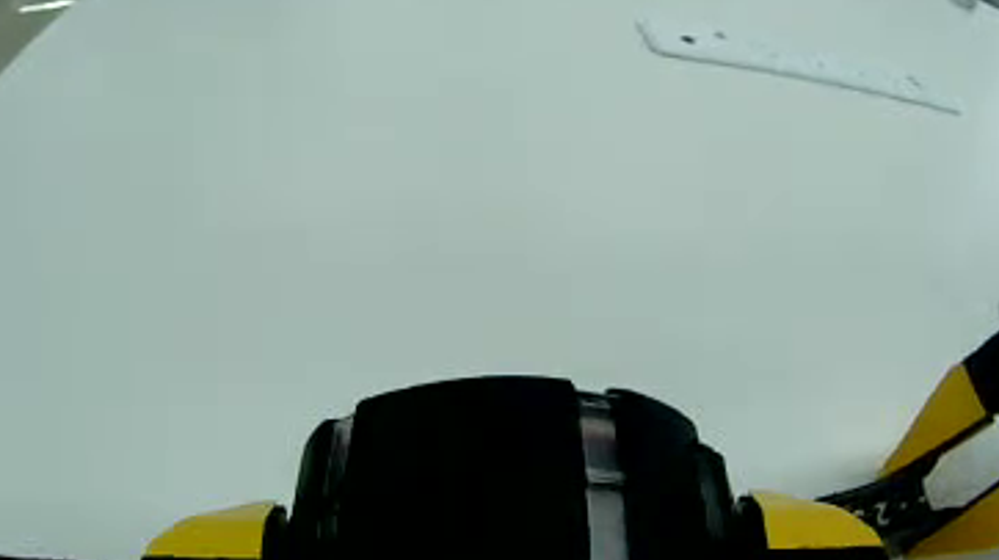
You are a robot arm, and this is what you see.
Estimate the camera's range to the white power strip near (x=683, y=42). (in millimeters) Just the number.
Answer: 380
